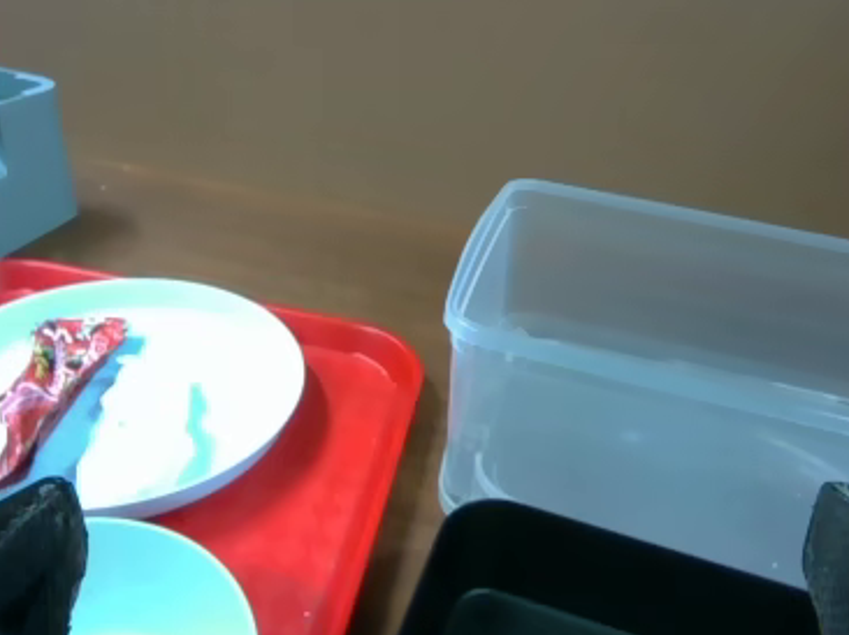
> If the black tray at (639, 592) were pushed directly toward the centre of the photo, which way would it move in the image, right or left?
left
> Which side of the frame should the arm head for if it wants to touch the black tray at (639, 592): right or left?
right
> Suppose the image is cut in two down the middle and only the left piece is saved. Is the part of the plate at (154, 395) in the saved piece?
yes
